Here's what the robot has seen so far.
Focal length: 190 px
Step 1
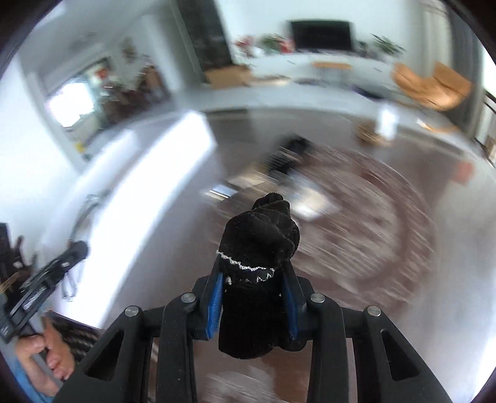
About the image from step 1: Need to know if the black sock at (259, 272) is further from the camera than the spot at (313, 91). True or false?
false

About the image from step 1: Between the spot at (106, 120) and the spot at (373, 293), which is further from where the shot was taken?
the spot at (106, 120)

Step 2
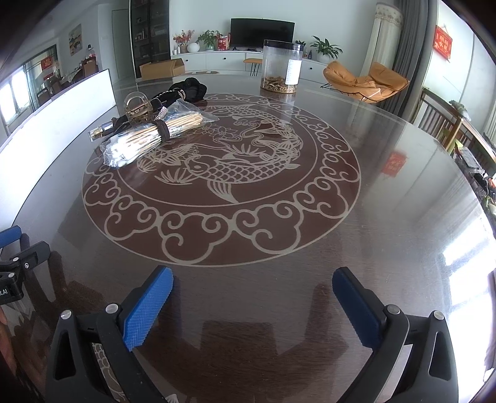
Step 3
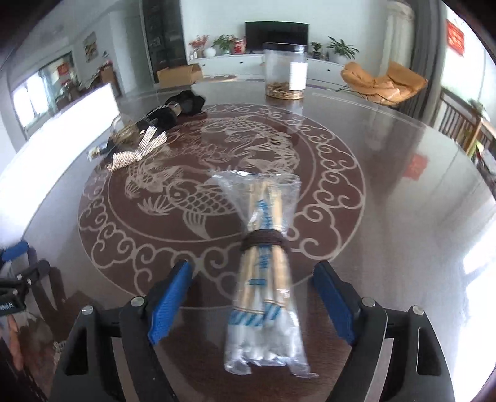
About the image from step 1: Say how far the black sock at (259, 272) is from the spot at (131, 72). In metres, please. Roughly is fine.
~5.4 meters

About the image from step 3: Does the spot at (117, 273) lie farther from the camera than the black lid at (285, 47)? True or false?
false

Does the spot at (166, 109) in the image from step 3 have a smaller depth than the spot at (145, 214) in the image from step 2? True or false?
false

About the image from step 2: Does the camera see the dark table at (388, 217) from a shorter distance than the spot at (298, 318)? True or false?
false

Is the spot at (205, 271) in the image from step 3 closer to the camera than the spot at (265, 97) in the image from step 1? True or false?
true

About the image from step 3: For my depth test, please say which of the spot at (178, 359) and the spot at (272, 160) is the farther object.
the spot at (272, 160)

